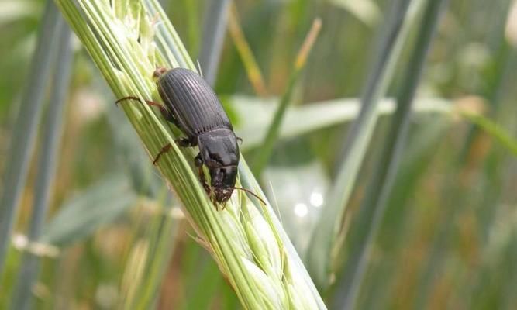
* **longest extent of the black beetle at (200, 127):** 0.6 inches
